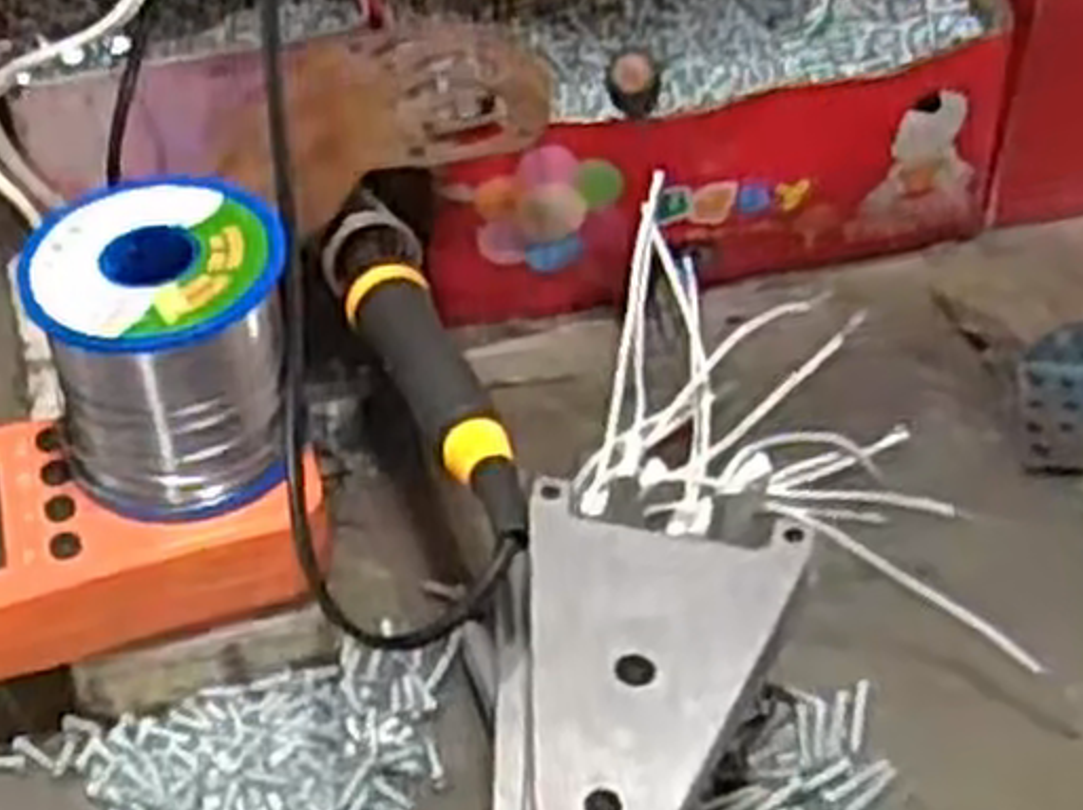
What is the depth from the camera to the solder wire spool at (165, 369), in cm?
44.1
